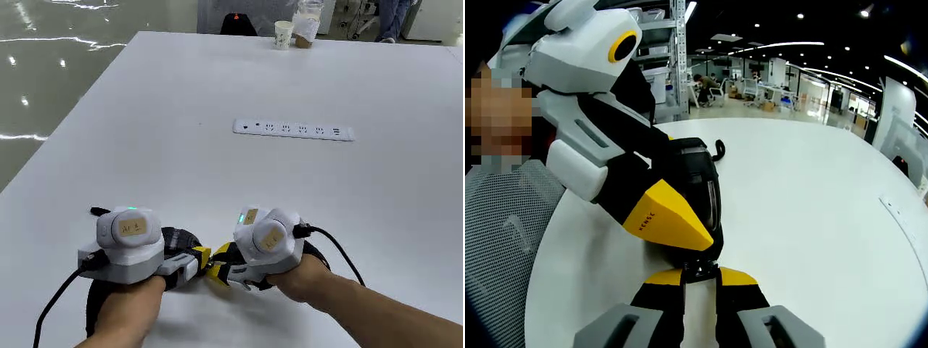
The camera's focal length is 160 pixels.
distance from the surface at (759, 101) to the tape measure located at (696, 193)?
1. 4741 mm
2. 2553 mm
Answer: 1
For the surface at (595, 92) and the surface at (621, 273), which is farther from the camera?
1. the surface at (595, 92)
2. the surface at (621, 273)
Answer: 2
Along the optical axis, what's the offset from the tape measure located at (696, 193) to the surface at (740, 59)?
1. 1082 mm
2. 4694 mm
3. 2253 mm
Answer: 2
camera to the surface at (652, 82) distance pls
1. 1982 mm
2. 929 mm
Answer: 2
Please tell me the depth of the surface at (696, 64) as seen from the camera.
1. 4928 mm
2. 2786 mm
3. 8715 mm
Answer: 1
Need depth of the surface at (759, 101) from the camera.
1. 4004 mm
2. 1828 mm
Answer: 1
